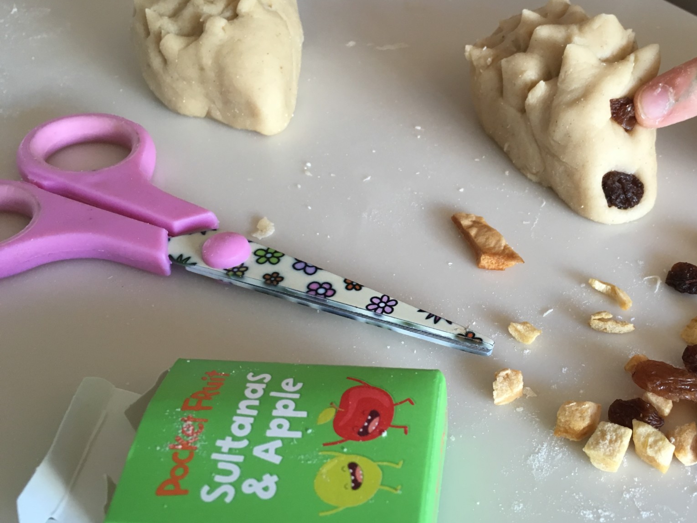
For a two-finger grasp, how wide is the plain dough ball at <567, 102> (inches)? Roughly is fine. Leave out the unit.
2
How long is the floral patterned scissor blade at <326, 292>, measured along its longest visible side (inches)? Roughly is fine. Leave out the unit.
3
